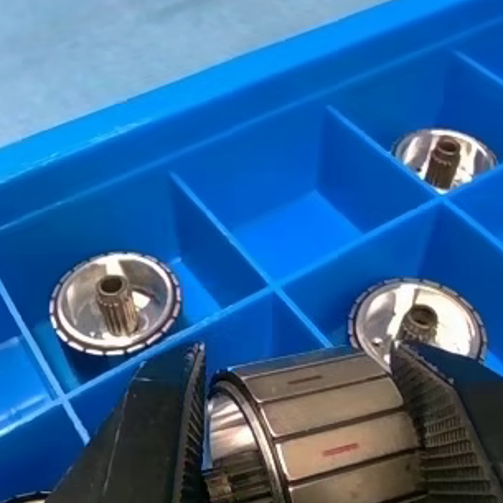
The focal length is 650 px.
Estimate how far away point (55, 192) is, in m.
0.157
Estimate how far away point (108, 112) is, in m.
0.163
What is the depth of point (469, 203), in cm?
17.7
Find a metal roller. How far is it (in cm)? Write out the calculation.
Position in the image: (315, 490)
Endpoints: (210, 496), (417, 455)
Size in the image = sqrt((417 - 210)^2 + (496 - 455)^2) = 211 px
Actual size ≈ 2.8 cm
Distance from the camera = focal length * actual size / size in the image = 650 * 2.8 / 211 = 8.6 cm
